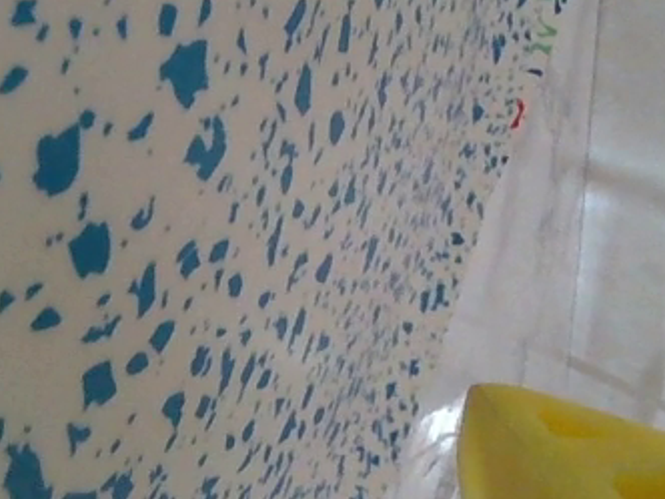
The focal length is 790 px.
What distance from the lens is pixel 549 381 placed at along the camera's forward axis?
0.590 metres

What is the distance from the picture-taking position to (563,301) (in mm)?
526

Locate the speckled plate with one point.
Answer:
(5, 163)

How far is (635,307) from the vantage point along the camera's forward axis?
52.0 cm

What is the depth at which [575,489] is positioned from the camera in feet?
0.235

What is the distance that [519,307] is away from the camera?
0.435 meters

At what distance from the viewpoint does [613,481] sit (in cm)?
7.4

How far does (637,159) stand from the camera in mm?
417

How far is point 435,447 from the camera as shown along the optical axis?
15.63 inches

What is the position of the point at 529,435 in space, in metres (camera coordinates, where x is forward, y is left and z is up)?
(0.081, -0.019, -0.018)
